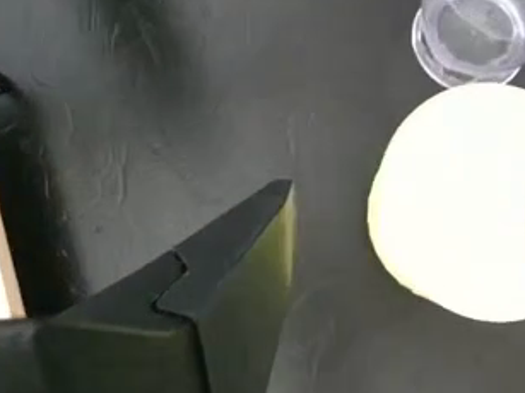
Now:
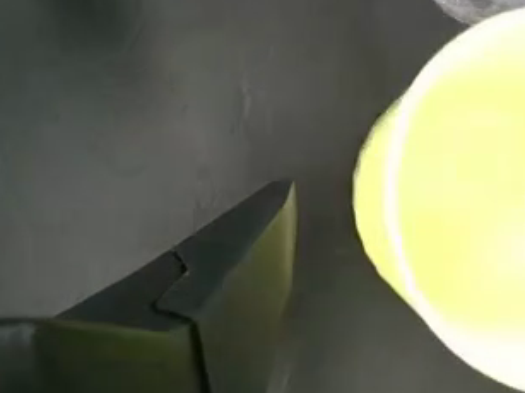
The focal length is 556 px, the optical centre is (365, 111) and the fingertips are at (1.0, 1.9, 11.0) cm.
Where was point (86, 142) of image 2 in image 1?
[180, 177]
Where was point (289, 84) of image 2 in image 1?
[323, 135]
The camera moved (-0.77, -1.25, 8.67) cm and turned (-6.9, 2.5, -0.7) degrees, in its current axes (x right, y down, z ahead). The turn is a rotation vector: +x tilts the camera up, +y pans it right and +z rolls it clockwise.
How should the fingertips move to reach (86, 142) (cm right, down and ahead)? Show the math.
Same point in image 1: (180, 177)
Lens distortion: small
Corrected for the turn = (180, 177) rotated by (6.9, -2.5, 0.7) degrees = (154, 108)
Shift in x = 154 − 86 = 68 px
Pixels from centre = 154 − 365 = -211 px
Depth = (focal length × move right − pixels from centre × move ahead) / shift = (556 × (-0.77) − (-211) × 8.67) / 68 = (-428.12 − (-1829.37)) / 68 = 1401.25 / 68 = 20.6 cm
Right of the camera = (x − centre x) × depth / focal length = (86 − 365) × 20.6 / 556 = -10.3 cm
Down from the camera = (y − centre y) × depth / focal length = (142 − 111) × 20.6 / 556 = 1.1 cm
Offset = (right, down, depth) − fingertips = (-10.3, 1.1, 20.6) − (1.0, 1.9, 11.0) = (-11.3, -0.8, 9.6) cm
Would the fingertips close on that exact spot? no
